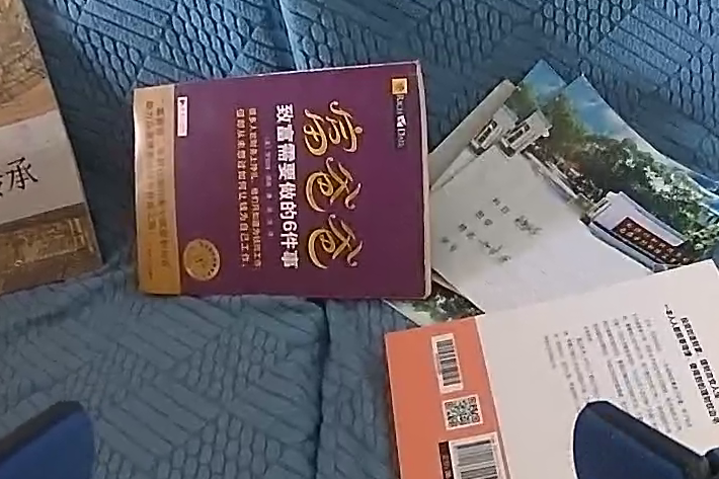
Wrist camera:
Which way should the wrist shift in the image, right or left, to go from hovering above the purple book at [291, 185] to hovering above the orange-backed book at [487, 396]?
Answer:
Right
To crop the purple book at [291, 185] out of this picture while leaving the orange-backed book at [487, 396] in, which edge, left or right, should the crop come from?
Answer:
Left
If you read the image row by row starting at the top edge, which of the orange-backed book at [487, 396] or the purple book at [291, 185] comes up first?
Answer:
The purple book
